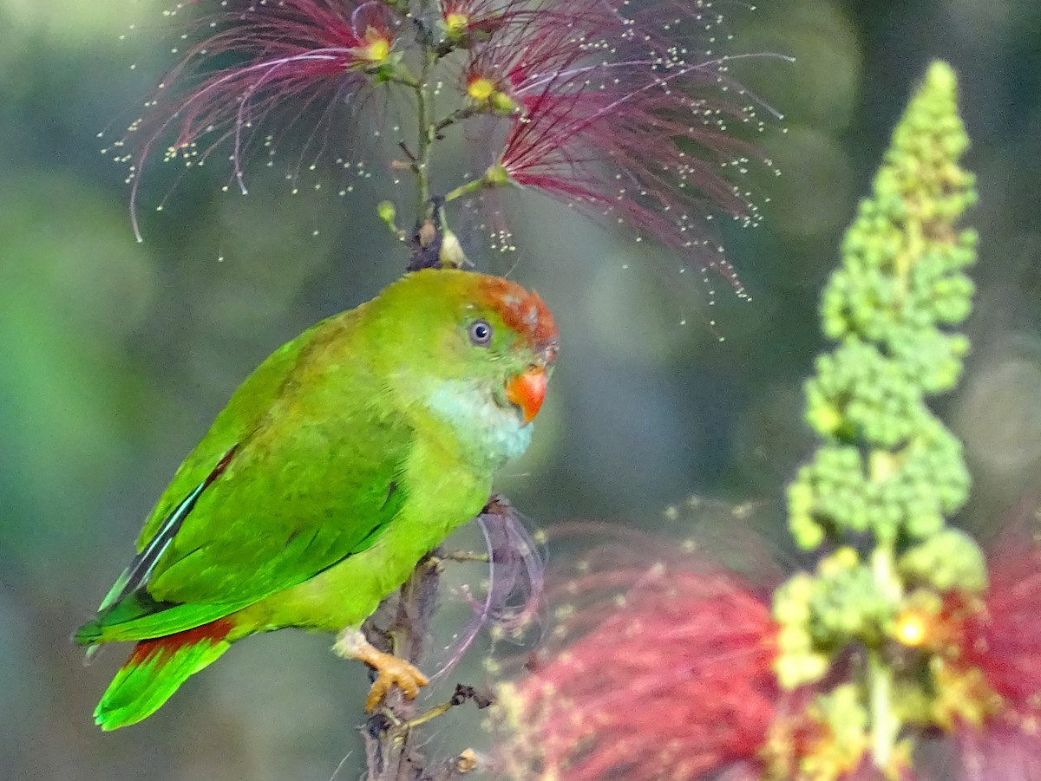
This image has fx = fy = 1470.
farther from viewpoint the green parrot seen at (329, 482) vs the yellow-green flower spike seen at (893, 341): green parrot
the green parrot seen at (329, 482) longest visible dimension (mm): 141
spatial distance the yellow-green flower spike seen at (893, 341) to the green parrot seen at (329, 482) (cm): 13
